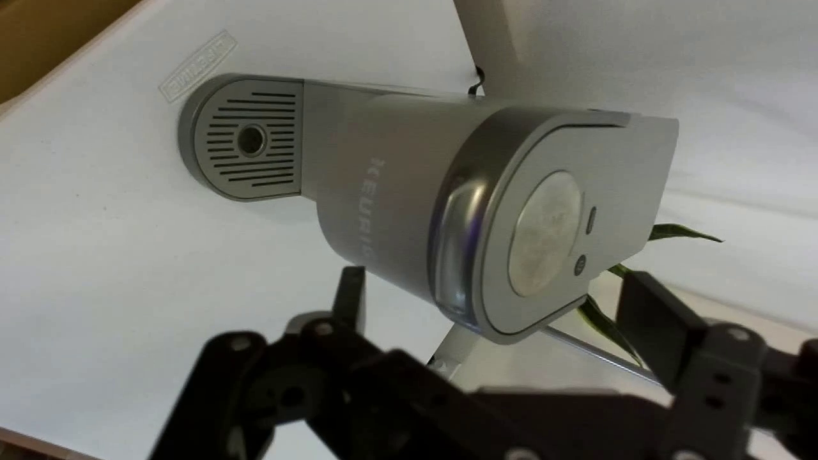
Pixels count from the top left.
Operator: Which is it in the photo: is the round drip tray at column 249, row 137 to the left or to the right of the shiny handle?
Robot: left
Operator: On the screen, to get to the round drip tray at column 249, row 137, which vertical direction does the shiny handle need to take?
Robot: up
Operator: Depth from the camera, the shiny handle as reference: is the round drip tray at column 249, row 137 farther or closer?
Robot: farther
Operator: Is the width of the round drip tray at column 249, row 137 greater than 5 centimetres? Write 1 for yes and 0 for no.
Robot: 1
